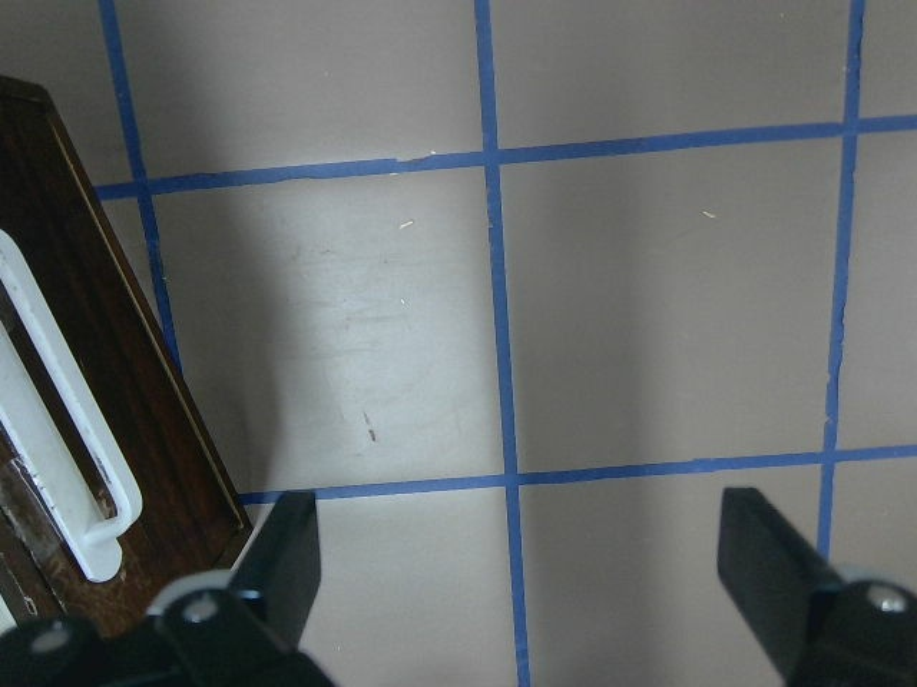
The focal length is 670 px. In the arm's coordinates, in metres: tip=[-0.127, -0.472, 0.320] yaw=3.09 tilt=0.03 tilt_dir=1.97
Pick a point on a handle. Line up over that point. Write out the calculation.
Handle: at (90, 536)
Where the gripper would land: (491, 293)
Gap right in the picture ≈ -0.201 m
Gap up in the picture ≈ -0.090 m
Picture right, in the arm's axes = (cos(yaw), sin(yaw)) = (cos(3.09), sin(3.09)) = (-0.999, 0.052)
Picture up, in the arm's axes = (-sin(yaw), cos(yaw)) = (-0.052, -0.999)
Move = gap right * picture right + gap up * picture up = -0.201 * (-0.999, 0.052) + (-0.090) * (-0.052, -0.999) = (0.205, 0.079) m
Goal = tip + move = (-0.127, -0.472) + (0.205, 0.079) = (0.078, -0.393) m
Length of the move = sqrt(0.205^2 + 0.079^2) = 0.220 m
Lined up before the move (within 0.02 m)? 0.220 >= 0.02, so no
